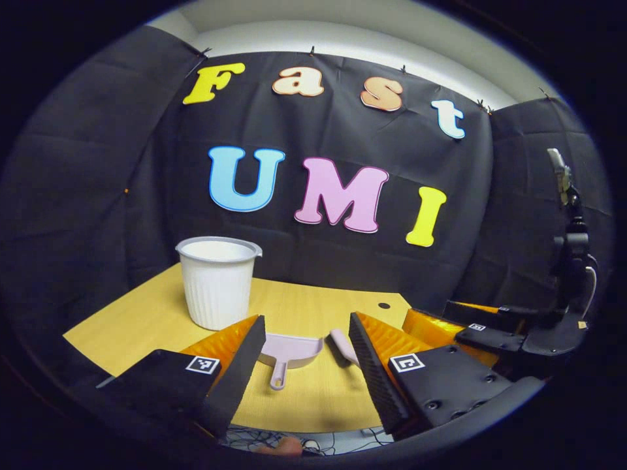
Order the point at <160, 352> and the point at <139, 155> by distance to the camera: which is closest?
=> the point at <160, 352>
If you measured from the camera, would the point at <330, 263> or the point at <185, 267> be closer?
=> the point at <185, 267>
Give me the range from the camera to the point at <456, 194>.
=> 85.1 cm
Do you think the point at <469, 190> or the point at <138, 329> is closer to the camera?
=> the point at <138, 329>
